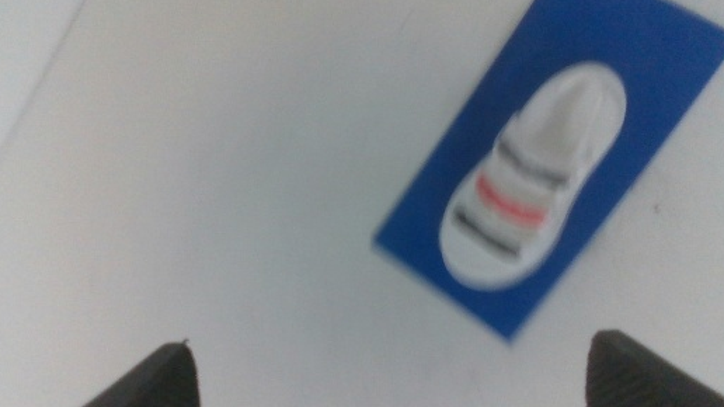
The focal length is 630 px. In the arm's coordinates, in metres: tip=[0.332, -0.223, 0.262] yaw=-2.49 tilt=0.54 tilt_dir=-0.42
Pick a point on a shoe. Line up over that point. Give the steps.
Shoe: pixel (533, 180)
Where the gripper would land: (506, 307)
Offset right in the picture ≈ 0.020 m
Offset up in the picture ≈ 0.061 m
Picture right, in the arm's axes = (cos(yaw), sin(yaw)) = (cos(-2.49), sin(-2.49)) = (-0.795, -0.606)
Picture up, in the arm's axes = (-sin(yaw), cos(yaw)) = (0.606, -0.795)
Move = offset right × picture right + offset up × picture up = 0.020 × (-0.795, -0.606) + 0.061 × (0.606, -0.795) = (0.021, -0.061) m
Goal = tip + move = (0.332, -0.223) + (0.021, -0.061) = (0.353, -0.284) m
Distance to move = √(0.021² + (-0.061)²) = 0.065 m
Lined up already (within 0.02 m)? 0.065 ≥ 0.02, so no
